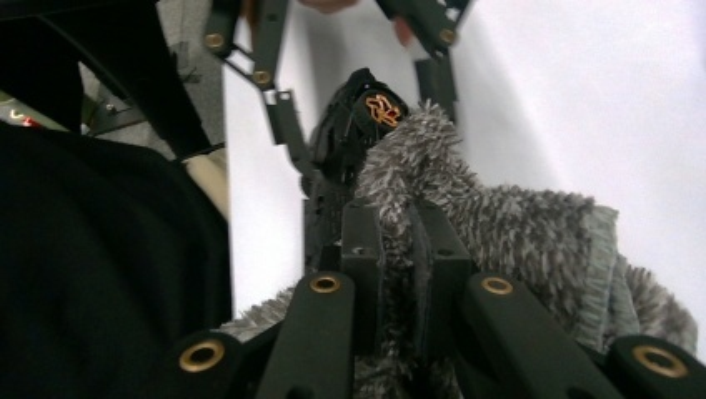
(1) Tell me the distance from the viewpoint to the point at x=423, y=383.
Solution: Roughly 8.2 cm.
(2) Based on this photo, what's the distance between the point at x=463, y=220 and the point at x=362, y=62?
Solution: Roughly 17.7 cm.
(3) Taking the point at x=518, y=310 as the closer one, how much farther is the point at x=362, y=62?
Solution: Roughly 18.0 cm.
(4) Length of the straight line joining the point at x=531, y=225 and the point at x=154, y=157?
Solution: Roughly 35.3 cm.
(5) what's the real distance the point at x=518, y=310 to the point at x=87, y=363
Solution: Roughly 26.3 cm.
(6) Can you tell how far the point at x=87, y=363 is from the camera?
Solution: Roughly 22.1 cm.
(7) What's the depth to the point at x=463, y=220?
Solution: Roughly 9.4 cm.
